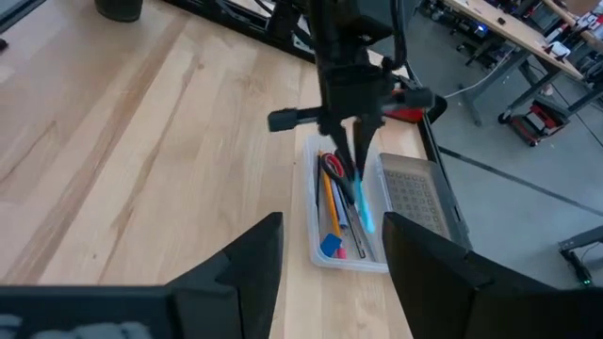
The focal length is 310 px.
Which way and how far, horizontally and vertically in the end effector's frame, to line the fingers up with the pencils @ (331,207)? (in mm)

30 right and 149 down

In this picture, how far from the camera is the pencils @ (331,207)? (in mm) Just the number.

443

